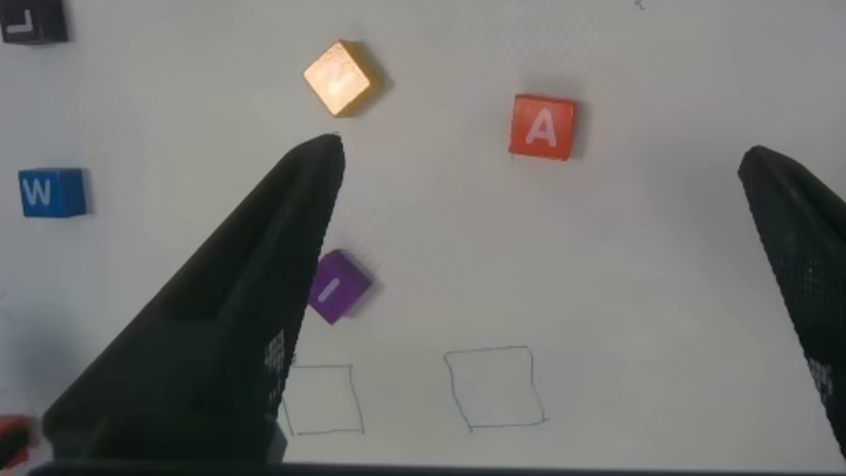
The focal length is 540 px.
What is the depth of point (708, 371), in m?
0.286
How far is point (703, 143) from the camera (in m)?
0.272
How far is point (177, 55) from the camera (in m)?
0.314
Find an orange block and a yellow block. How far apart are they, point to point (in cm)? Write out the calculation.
Orange block: at (545, 115), depth ≈ 26.7 cm
Yellow block: at (342, 82), depth ≈ 28.2 cm
Difference across the image ≈ 10.6 cm
Depth difference = 28.2 − 26.7 = 1.5 cm
Distance = √(difference across the image² + depth difference²) = √(10.6² + 1.5²) = 10.7 cm
